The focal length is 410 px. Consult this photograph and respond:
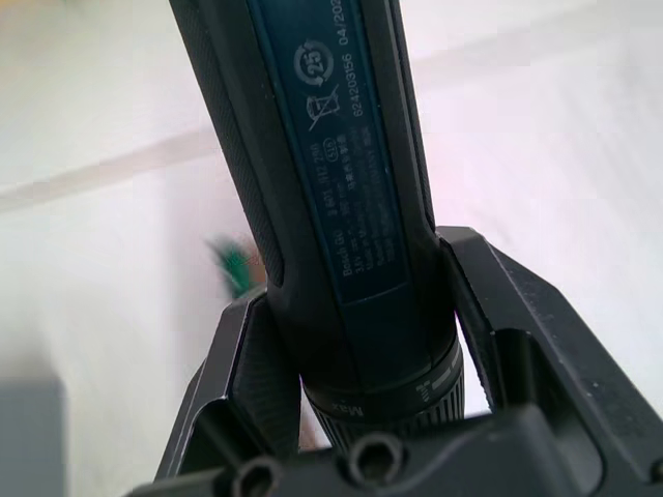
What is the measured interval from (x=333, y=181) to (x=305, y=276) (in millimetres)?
17

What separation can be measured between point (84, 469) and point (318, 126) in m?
0.23

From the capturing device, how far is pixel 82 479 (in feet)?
0.65

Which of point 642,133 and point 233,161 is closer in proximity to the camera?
point 233,161

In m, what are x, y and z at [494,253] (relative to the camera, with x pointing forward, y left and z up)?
(0.070, -0.028, -0.001)

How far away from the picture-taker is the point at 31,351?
21.5 centimetres

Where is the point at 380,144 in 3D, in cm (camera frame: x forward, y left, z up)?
(6.1, -0.7, 1.5)

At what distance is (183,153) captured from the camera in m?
0.23

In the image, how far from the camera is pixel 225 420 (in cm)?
6.1

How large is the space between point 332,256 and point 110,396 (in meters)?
0.20

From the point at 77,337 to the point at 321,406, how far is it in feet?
0.62

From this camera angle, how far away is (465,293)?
65 millimetres

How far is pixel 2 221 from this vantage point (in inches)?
9.11

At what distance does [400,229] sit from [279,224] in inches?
0.78

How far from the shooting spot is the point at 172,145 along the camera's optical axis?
231 millimetres

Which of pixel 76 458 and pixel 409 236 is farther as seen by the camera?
pixel 76 458

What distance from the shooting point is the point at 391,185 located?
0.209ft

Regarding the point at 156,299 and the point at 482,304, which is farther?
the point at 156,299

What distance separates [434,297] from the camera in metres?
0.07

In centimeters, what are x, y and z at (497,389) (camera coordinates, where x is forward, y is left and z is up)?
(6.0, -2.5, -2.1)

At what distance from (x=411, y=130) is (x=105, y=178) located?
0.22 m
